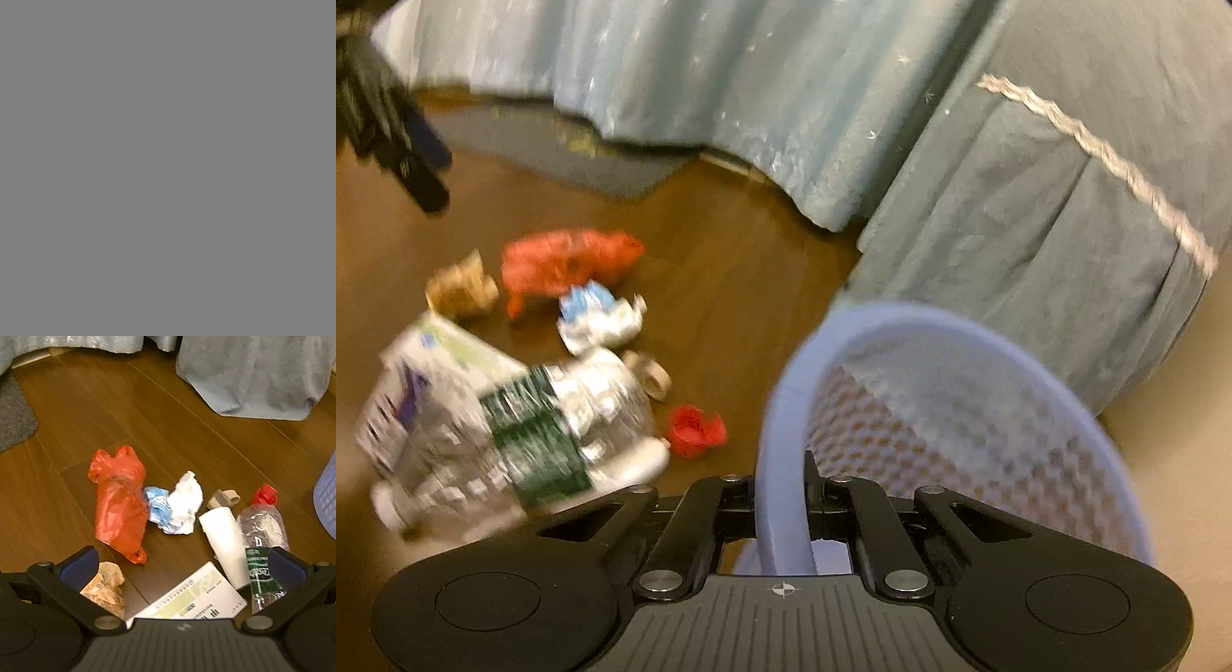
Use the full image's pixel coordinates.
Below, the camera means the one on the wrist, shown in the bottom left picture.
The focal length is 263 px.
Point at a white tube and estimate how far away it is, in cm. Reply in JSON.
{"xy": [225, 539], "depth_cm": 30.8}
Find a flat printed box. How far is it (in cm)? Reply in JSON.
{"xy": [194, 598], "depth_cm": 26.9}
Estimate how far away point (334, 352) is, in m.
0.422
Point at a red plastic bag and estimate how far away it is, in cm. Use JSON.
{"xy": [119, 504], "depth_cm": 26.1}
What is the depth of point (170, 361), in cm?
55.0
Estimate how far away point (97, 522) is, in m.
0.250
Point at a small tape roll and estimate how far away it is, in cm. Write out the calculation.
Pixel: (221, 499)
Endpoints: (209, 499), (240, 497)
Size in the image = sqrt((240 - 209)^2 + (499 - 497)^2) = 31 px
Actual size: about 4.3 cm
Depth = focal length * actual size / size in the image = 263 * 4.3 / 31 = 36.5 cm
